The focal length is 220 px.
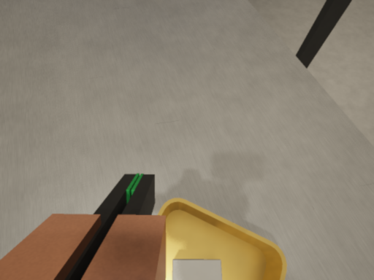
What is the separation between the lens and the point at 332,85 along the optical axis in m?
1.430

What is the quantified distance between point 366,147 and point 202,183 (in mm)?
275

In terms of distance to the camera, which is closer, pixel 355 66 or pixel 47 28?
pixel 47 28

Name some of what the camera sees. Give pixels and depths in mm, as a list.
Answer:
- block (196, 269): 232 mm
- bin (219, 243): 279 mm

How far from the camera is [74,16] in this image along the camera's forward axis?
19.77 inches

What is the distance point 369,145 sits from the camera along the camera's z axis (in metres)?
0.354

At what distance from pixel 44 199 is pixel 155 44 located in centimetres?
35.2

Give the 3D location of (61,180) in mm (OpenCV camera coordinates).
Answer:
(-183, 59, 317)

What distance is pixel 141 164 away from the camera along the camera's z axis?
33.1 centimetres

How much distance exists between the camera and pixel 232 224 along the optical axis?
243 mm

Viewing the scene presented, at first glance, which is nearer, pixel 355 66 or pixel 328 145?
pixel 328 145

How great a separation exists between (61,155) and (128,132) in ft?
0.349

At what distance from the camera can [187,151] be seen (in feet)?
1.124

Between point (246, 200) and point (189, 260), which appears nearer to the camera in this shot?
point (189, 260)

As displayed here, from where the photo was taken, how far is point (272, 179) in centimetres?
32.3

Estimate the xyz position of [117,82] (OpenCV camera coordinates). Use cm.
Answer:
(-13.2, -11.0, 40.9)

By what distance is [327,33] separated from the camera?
1.104m

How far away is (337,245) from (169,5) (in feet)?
1.902
